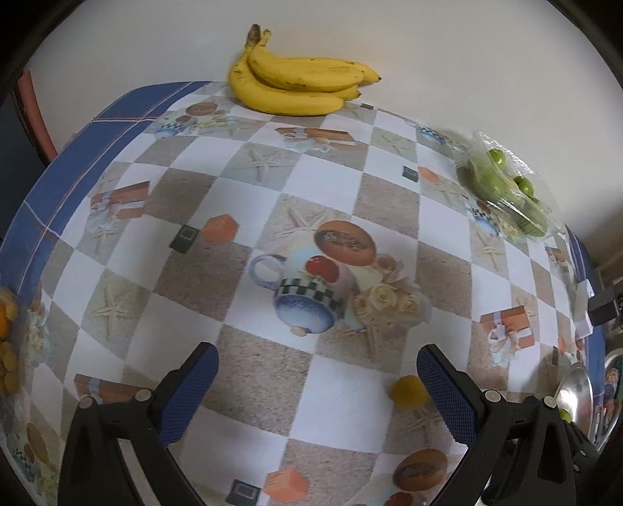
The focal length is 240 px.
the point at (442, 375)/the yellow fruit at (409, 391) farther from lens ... The yellow fruit at (409, 391).
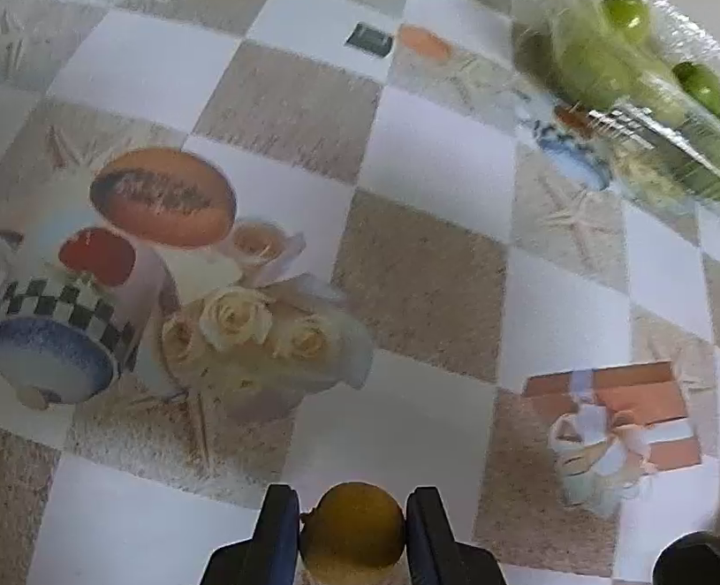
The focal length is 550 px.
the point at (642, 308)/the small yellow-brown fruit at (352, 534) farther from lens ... The point at (642, 308).
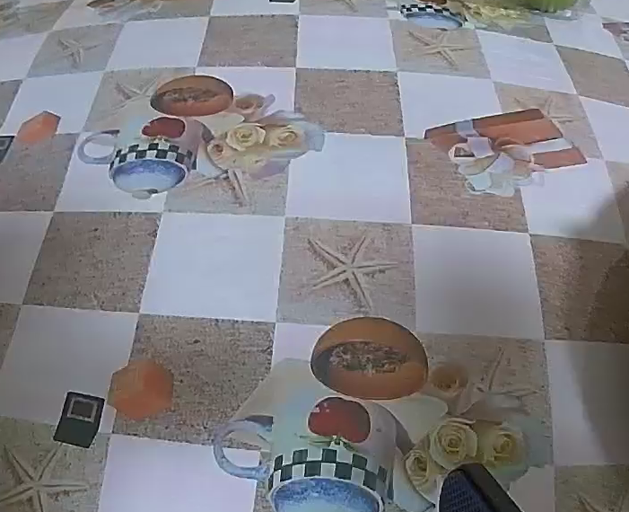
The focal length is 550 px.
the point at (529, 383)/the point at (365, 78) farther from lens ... The point at (365, 78).
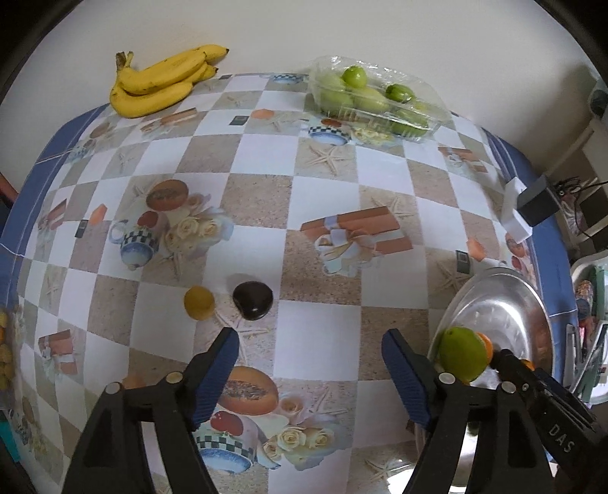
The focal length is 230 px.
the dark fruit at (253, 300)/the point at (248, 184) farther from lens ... The point at (248, 184).
